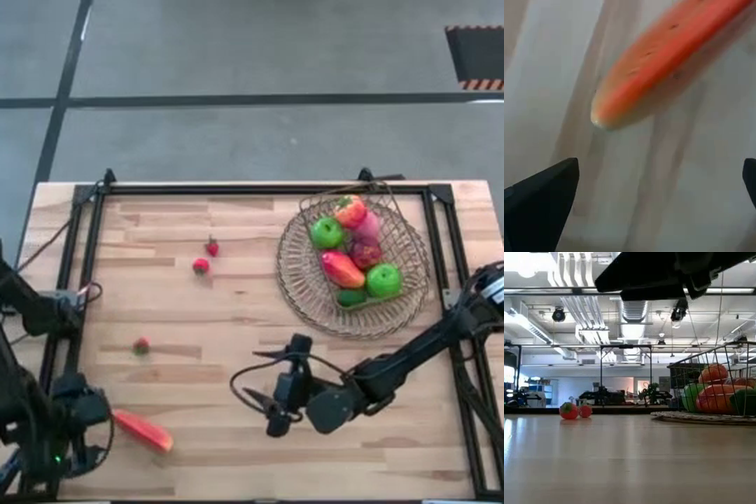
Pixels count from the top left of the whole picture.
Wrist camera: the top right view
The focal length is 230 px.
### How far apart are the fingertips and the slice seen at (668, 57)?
Approx. 0.052 m

